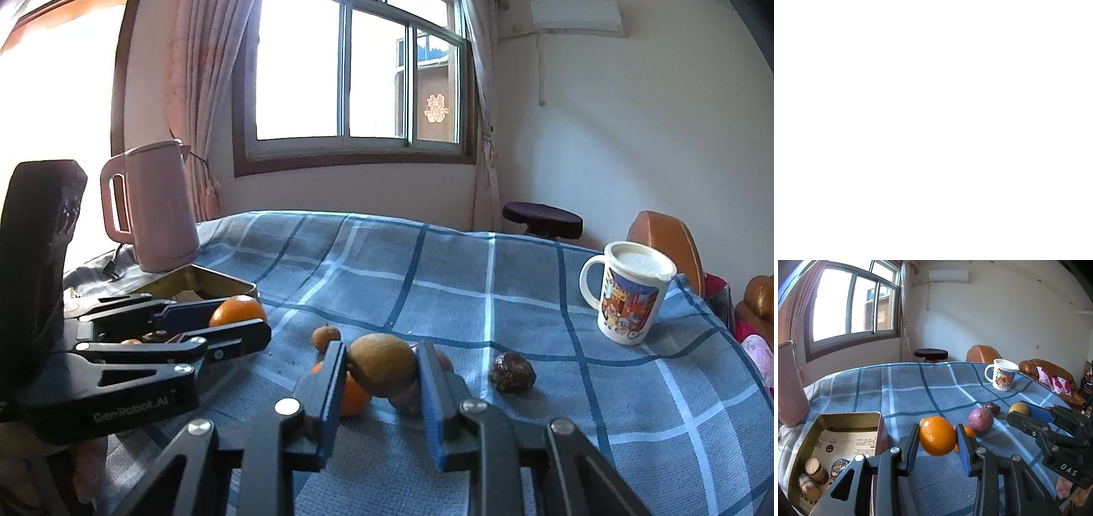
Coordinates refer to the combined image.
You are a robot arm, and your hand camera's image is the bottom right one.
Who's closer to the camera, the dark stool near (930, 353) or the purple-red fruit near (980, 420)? Looks like the purple-red fruit.
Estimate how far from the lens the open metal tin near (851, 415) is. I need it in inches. It's about 7 in away.
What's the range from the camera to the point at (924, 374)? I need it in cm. That's 39 cm.
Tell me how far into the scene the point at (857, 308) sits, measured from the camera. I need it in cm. Roughly 99 cm from the viewpoint.
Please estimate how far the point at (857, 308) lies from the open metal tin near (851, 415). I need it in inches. Roughly 65 in in a straight line.
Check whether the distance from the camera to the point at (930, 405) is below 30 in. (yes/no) yes
